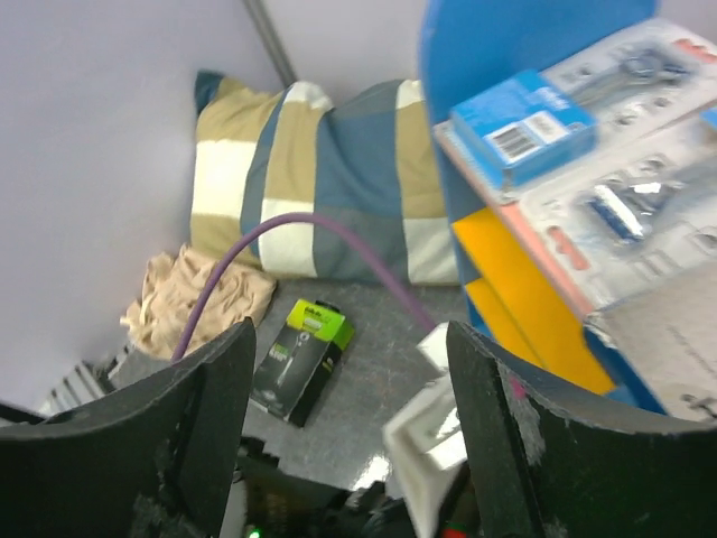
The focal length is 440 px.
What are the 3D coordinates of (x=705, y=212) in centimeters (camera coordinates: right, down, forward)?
(19.9, -3.3, 24.8)

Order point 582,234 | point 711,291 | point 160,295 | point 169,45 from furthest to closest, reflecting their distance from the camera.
1. point 160,295
2. point 169,45
3. point 582,234
4. point 711,291

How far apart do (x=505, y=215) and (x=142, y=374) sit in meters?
0.777

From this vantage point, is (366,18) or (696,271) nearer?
(696,271)

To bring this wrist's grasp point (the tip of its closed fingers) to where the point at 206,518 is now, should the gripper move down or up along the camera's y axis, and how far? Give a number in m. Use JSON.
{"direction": "down", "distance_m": 0.035}

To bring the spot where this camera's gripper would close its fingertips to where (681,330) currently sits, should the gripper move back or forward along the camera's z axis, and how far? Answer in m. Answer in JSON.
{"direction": "forward", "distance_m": 0.047}

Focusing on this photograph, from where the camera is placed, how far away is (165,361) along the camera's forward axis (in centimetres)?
83.3

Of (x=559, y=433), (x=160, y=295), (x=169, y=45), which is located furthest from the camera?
(x=160, y=295)

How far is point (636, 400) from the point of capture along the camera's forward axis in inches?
7.96

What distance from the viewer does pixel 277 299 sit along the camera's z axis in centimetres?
83.4

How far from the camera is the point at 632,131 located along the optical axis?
11.76 inches

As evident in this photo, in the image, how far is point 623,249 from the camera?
0.253 m

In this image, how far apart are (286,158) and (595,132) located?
543 mm

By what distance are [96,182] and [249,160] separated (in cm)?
27.3

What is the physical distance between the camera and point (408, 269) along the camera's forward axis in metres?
0.704

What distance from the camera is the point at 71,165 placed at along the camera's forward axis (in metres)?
0.730

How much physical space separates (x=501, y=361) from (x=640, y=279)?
0.187 m

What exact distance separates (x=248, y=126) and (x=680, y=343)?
75.0 centimetres

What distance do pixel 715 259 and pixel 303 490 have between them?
0.744ft

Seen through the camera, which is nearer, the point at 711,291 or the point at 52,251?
the point at 711,291

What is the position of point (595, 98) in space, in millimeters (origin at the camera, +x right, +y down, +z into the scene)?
(175, -126, 318)

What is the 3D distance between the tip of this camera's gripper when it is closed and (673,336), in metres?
0.153

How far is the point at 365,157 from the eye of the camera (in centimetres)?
67.6

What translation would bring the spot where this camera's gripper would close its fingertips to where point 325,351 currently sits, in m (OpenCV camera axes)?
(-0.047, 0.106, 0.538)

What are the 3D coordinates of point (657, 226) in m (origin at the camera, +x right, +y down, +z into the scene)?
(0.174, -0.025, 0.251)

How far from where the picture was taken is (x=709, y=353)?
0.616 feet
